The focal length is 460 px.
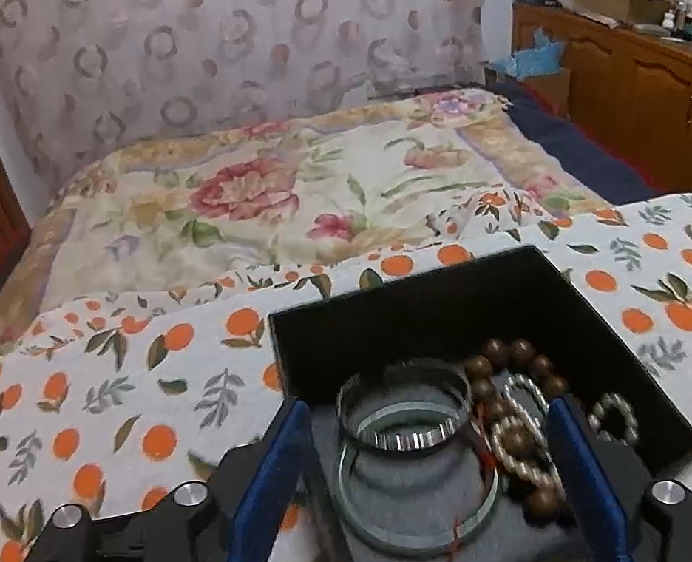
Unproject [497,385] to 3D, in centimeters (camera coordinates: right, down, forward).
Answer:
(7.4, 5.2, 21.1)

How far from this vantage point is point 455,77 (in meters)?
1.97

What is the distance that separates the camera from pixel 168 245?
0.88 metres

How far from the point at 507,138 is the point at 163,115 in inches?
58.28

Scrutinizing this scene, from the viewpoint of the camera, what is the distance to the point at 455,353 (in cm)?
22.0

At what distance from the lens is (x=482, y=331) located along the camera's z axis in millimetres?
217

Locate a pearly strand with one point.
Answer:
(524, 444)

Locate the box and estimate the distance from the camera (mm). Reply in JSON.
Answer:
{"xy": [402, 296], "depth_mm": 199}

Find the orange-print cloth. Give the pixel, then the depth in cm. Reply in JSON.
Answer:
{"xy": [690, 259], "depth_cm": 26.3}

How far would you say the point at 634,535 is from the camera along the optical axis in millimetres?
59

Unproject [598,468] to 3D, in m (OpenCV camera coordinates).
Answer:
(0.051, 0.039, 0.077)

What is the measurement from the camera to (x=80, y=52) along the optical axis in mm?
1519

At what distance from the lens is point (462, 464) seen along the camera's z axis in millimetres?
183

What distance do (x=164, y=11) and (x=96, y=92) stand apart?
1.459 feet

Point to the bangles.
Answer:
(406, 414)

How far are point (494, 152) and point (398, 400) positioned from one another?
3.082 ft

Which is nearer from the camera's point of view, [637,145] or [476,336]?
[476,336]

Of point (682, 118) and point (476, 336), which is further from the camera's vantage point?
point (682, 118)

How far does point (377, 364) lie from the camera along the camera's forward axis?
0.21m

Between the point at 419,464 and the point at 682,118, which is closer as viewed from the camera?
the point at 419,464

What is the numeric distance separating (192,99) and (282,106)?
1.352ft
